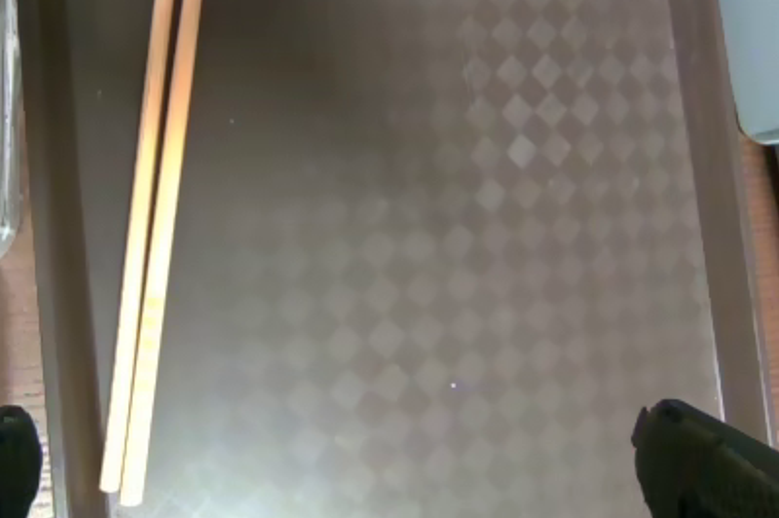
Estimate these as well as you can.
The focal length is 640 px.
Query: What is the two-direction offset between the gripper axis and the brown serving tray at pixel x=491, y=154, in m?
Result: Go 0.066 m to the right and 0.025 m down.
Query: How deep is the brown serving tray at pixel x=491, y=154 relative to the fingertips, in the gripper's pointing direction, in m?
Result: About 0.184 m along the axis.
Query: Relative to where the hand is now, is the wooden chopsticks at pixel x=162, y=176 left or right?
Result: Pretty sure it's left.
